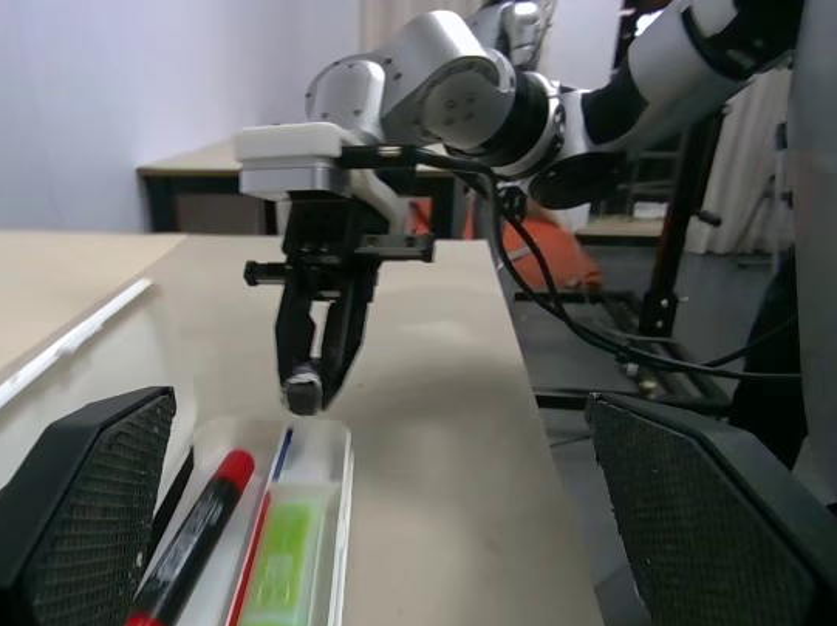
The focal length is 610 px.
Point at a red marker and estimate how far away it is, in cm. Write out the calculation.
Position in the image: (189, 540)
Edge pixels: (170, 544), (206, 562)
Span in the image = √((206 − 170)² + (562 − 544)²) = 40 px
True span ≈ 1.8 cm
Depth = focal length × true span / span in the image = 610 × 1.8 / 40 = 27.4 cm
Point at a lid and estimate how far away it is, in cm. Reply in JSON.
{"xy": [17, 388], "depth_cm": 18.3}
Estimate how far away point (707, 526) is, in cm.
7.0
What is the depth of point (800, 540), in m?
0.059
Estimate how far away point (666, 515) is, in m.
0.079
